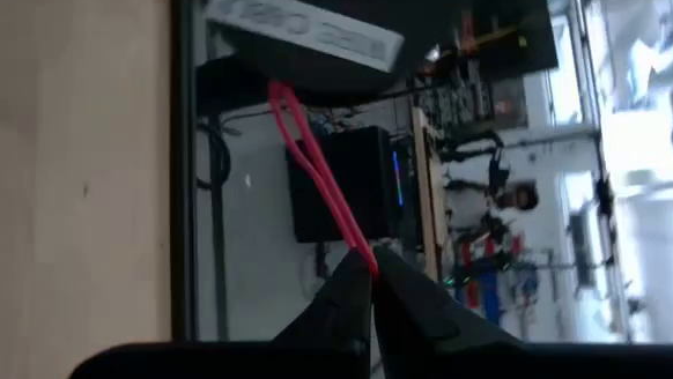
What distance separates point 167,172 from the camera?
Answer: The camera is 0.39 meters from point 167,172.
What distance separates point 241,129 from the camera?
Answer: The camera is 1.82 meters from point 241,129.
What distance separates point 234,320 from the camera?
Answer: The camera is 1.66 meters from point 234,320.
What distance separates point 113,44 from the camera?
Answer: The camera is 0.35 meters from point 113,44.
